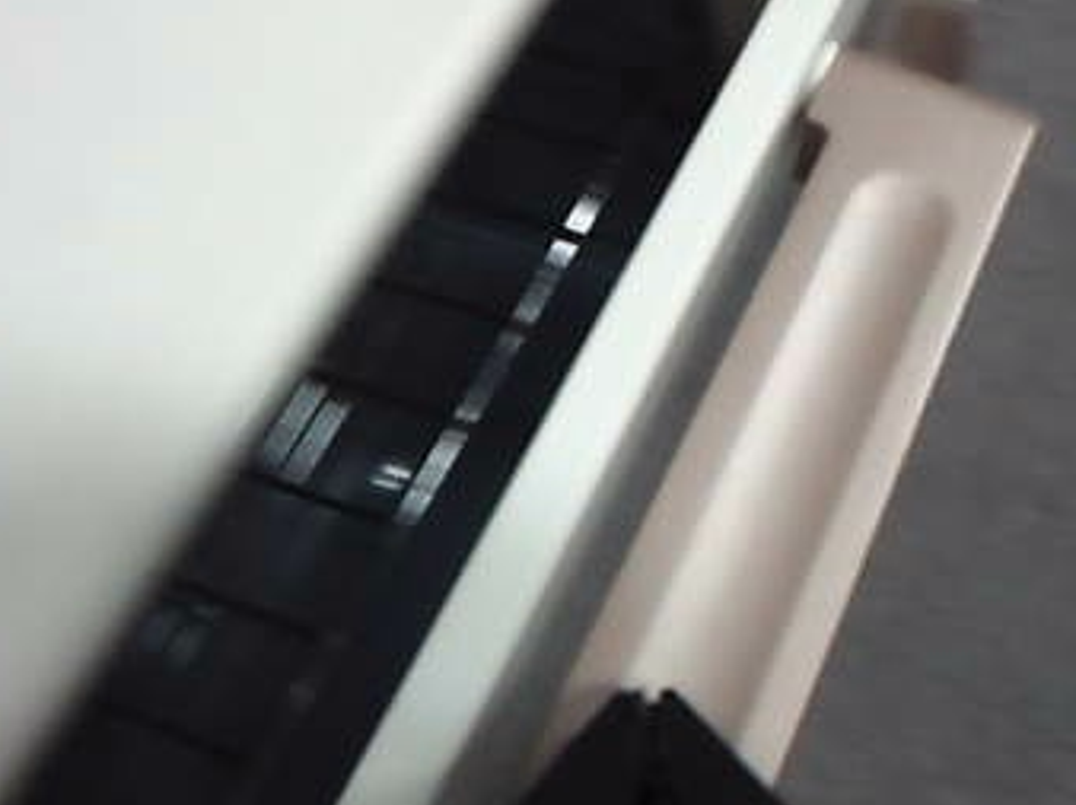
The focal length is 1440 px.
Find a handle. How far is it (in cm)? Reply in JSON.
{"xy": [724, 609], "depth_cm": 13.4}
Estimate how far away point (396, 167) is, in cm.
15.5
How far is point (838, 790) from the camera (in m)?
0.315
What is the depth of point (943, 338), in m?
0.144
